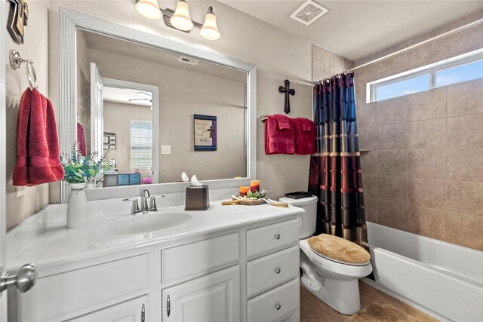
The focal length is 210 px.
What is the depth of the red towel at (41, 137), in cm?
78.8
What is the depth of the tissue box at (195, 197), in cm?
133.5
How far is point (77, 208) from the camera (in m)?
1.019
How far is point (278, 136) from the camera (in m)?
1.886
